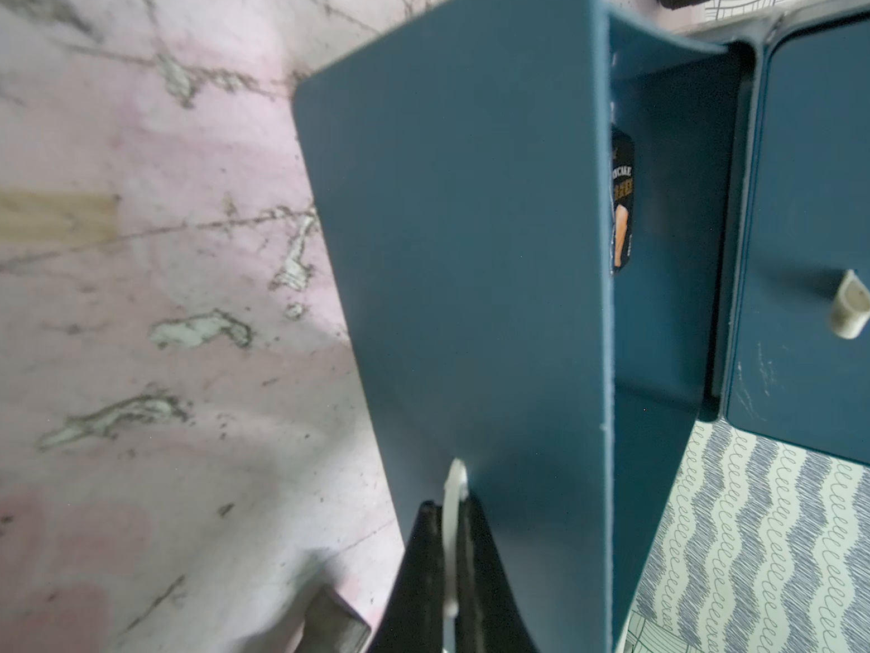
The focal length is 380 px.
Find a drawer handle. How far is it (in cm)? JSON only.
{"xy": [855, 307], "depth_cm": 14.6}
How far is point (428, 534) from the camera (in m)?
0.08
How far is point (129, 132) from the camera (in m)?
0.06
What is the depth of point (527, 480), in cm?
7.5
